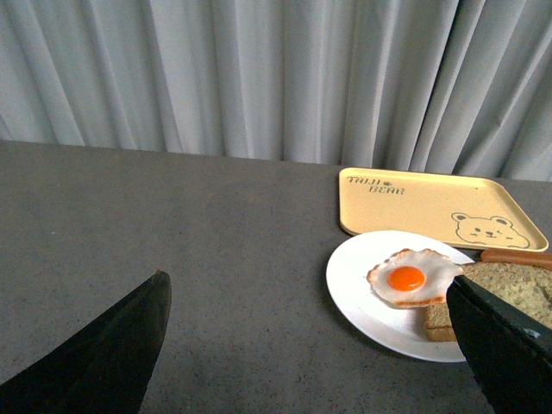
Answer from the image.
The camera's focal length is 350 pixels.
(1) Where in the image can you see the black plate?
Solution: This image doesn't seem to have a black plate in it.
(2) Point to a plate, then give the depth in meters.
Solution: 358,297, 0.41 m
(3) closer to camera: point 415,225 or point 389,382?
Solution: Comparing point 415,225 and point 389,382, the smaller distance from the camera belongs to point 389,382.
